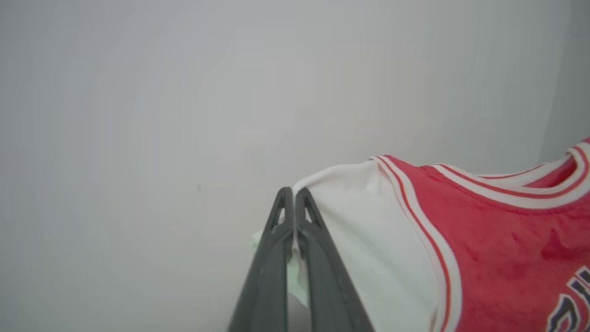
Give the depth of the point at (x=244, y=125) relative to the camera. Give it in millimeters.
380 mm.
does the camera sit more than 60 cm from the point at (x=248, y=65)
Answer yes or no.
No.
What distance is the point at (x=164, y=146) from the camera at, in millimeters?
349 mm.
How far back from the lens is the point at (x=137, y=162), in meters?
0.345 m.
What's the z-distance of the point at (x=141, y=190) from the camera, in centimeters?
35.5 cm.
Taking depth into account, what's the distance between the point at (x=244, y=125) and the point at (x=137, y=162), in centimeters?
17.3 cm.
